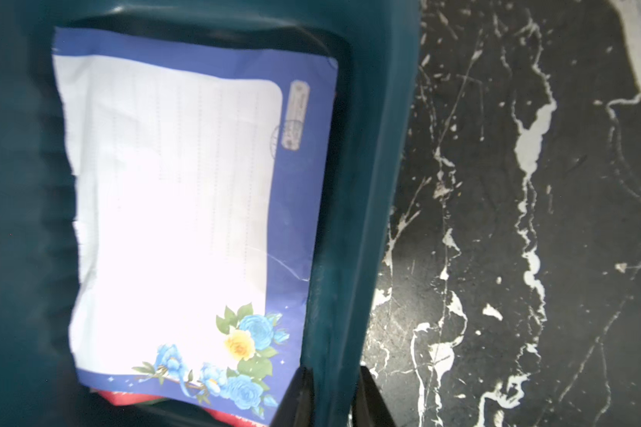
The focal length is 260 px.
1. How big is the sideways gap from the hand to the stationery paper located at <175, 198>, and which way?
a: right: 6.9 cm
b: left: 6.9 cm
b
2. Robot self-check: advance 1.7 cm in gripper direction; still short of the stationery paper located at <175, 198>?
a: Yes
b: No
a
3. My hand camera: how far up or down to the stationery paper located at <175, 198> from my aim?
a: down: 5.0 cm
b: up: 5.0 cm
b
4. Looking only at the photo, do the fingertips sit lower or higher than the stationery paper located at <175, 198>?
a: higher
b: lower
b
